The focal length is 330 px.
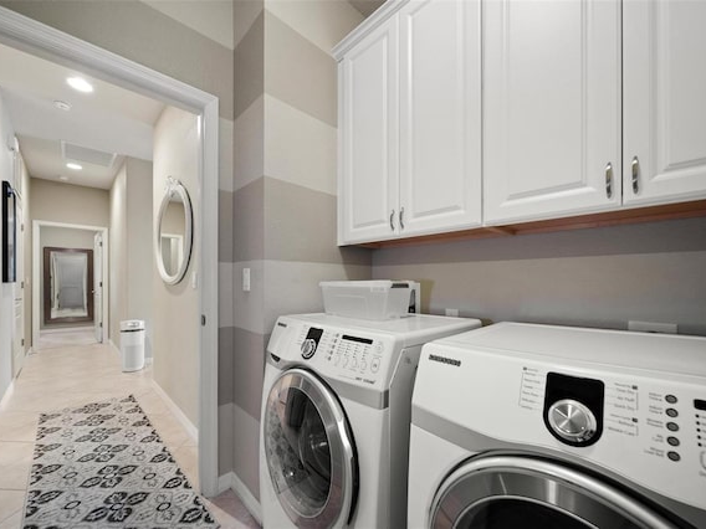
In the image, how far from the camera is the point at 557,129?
1043 mm

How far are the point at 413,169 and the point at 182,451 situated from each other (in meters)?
2.34

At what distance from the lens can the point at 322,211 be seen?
5.87 ft

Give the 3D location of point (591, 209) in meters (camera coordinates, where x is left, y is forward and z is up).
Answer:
(-0.74, 0.99, 0.17)

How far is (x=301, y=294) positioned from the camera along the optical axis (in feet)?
5.54

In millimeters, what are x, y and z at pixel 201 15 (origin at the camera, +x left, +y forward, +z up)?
(793, 1742, 1312)

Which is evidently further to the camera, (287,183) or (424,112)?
(287,183)

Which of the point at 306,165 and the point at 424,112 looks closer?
the point at 424,112

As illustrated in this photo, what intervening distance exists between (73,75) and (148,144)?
4.92ft

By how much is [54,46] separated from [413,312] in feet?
6.17

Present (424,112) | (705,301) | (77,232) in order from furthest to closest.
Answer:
1. (77,232)
2. (424,112)
3. (705,301)

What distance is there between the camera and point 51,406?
2959 mm

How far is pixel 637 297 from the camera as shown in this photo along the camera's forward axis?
3.72ft

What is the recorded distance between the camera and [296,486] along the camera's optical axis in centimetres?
124

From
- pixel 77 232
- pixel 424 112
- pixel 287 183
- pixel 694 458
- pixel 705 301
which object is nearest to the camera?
pixel 694 458

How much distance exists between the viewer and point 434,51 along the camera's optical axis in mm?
1357

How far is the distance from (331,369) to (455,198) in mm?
816

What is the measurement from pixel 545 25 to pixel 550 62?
129 mm

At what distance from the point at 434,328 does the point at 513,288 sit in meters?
0.52

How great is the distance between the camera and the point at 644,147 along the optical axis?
35.1 inches

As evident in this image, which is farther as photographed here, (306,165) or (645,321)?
(306,165)

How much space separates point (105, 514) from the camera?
5.30 feet

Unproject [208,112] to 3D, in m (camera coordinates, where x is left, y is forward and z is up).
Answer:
(0.76, 1.74, 0.80)
